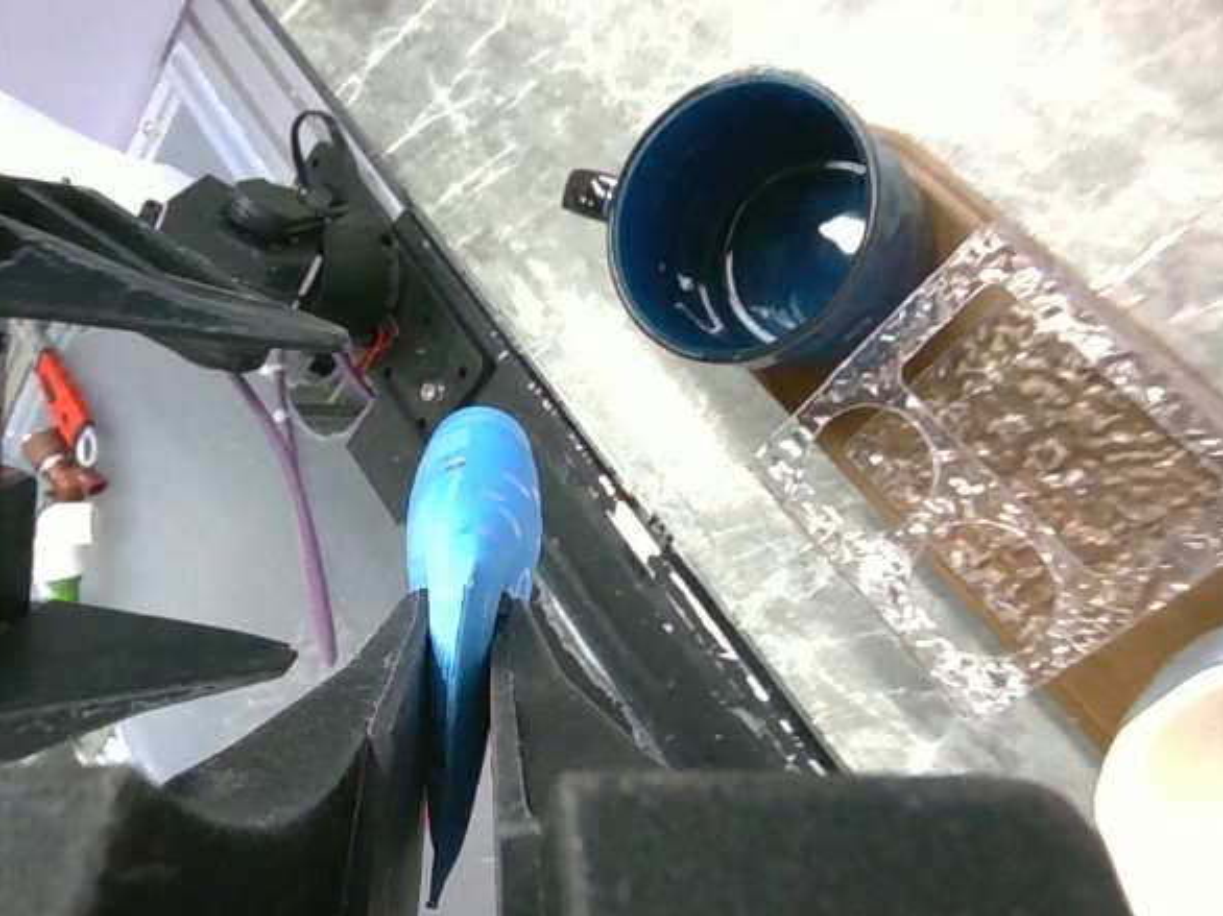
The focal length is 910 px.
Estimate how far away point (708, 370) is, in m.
0.41
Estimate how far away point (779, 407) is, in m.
0.39
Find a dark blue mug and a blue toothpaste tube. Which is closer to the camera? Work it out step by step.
Dark blue mug: pixel (769, 209), depth ≈ 35.1 cm
Blue toothpaste tube: pixel (470, 524), depth ≈ 14.2 cm
Comparison: 14.2 < 35.1
Answer: blue toothpaste tube
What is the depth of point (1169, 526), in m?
0.22
